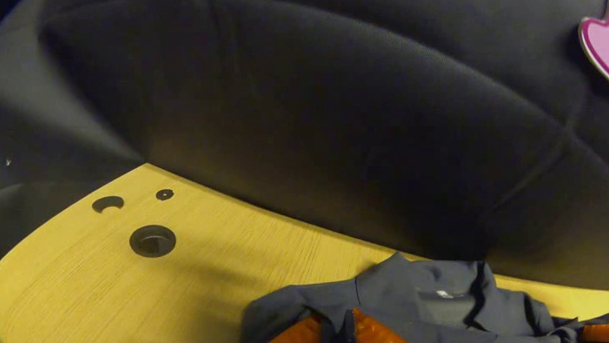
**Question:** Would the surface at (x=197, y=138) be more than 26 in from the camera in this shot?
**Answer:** no

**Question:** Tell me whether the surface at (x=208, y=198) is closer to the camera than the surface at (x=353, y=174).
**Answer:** no

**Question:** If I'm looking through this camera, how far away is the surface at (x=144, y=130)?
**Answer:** 12.2 in

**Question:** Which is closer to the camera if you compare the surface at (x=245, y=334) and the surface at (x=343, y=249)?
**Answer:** the surface at (x=245, y=334)

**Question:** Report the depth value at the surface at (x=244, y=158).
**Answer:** 11.2 in

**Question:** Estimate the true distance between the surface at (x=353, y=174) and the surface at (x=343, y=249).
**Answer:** 4.8 in

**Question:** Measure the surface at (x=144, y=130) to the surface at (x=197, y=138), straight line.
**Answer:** 3.9 in

